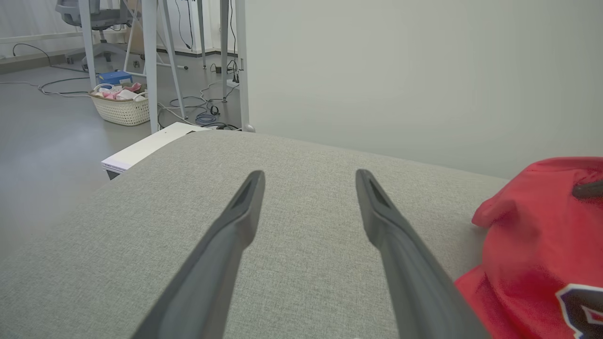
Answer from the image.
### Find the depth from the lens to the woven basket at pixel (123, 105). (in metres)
Around 1.129 m.

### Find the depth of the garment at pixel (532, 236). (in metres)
Around 0.184 m.

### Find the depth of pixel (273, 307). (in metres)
Around 0.202 m.

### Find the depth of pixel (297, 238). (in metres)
Around 0.262 m.

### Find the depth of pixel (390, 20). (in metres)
Around 0.514 m.

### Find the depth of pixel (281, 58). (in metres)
Around 0.637 m.

